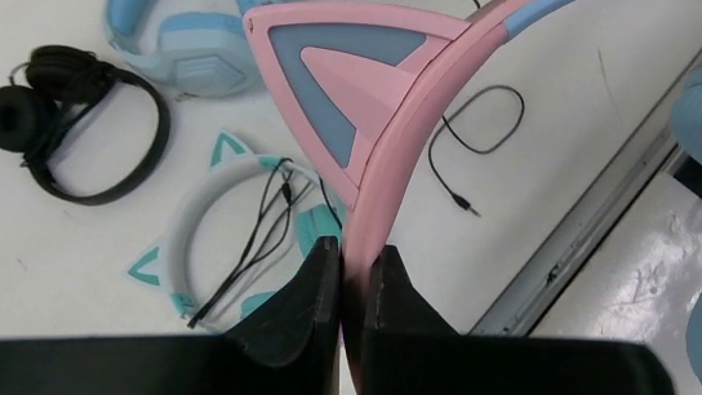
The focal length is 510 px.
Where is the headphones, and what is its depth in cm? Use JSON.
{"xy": [27, 119], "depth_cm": 49.7}
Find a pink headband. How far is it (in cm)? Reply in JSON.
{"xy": [395, 105], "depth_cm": 12.2}
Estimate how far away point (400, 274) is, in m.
0.11
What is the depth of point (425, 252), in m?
0.49
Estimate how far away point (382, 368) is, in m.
0.03
